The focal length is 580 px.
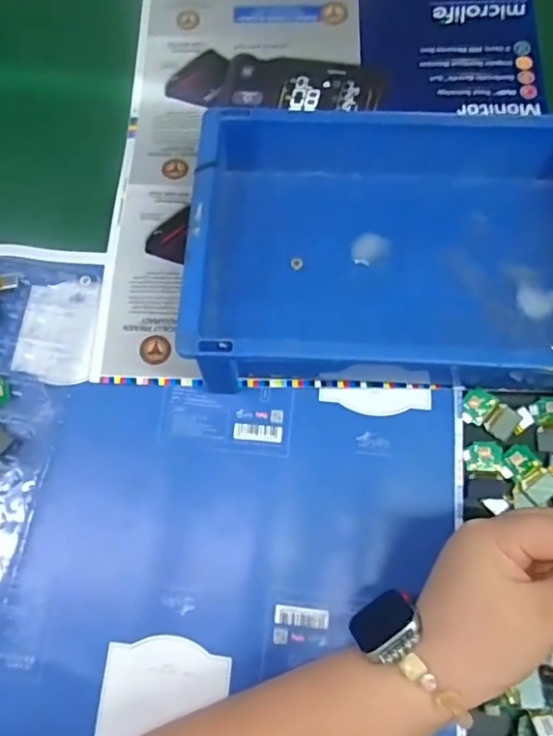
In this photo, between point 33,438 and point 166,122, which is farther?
point 166,122

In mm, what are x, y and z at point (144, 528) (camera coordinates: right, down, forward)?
(-90, 109, 385)

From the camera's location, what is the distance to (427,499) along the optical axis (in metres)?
0.396

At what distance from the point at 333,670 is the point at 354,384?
0.608ft

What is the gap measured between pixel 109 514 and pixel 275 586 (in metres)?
0.120

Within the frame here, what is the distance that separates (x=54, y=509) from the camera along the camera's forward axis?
386 mm

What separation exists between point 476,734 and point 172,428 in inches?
10.39

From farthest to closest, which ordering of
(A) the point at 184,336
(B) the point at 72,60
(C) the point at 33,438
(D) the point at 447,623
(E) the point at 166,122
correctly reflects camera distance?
(B) the point at 72,60 → (E) the point at 166,122 → (C) the point at 33,438 → (A) the point at 184,336 → (D) the point at 447,623

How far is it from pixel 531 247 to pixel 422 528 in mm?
235

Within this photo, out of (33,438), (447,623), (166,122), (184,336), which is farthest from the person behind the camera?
(166,122)

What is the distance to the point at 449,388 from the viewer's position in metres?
0.420

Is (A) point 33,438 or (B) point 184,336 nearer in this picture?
(B) point 184,336

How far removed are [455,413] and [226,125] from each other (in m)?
0.269

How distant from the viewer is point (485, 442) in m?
0.406

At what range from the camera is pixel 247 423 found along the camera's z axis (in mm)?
410

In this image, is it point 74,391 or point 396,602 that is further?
point 74,391

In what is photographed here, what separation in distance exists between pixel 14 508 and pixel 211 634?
0.156 m

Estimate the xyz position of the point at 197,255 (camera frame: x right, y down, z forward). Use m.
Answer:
(-0.053, -0.075, 0.384)

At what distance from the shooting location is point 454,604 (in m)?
0.295

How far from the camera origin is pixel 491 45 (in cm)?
55.9

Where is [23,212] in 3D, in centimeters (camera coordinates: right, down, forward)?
(-38.6, -23.6, 86.3)

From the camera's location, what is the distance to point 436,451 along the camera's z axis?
0.404 m

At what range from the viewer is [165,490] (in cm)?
39.5
